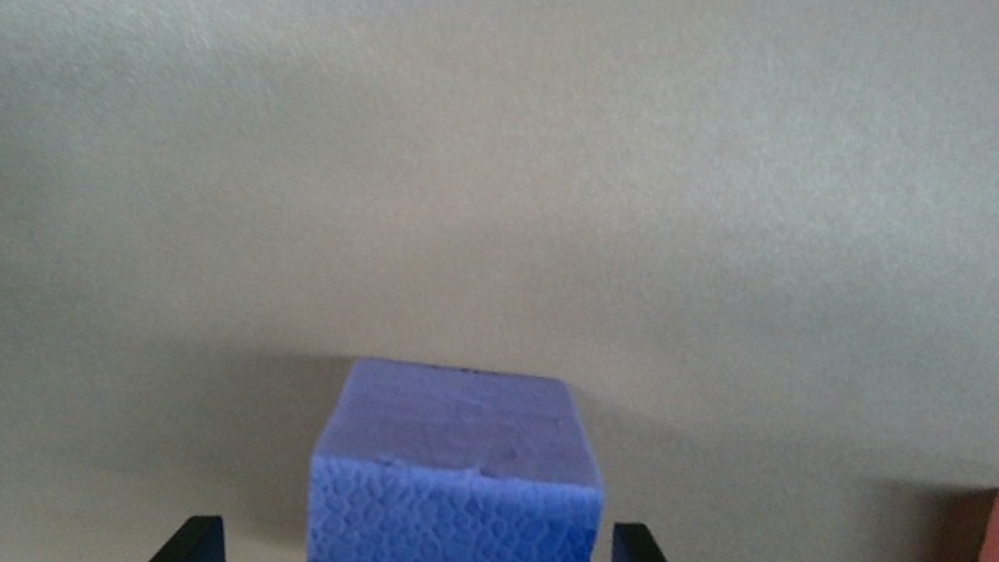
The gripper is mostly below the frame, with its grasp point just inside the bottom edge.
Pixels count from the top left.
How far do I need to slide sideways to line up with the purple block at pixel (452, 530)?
With respect to the gripper tips, the lateral displacement of the purple block at pixel (452, 530) is 9 mm right.
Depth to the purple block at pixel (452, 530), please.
The purple block at pixel (452, 530) appears at a camera distance of 129 mm.
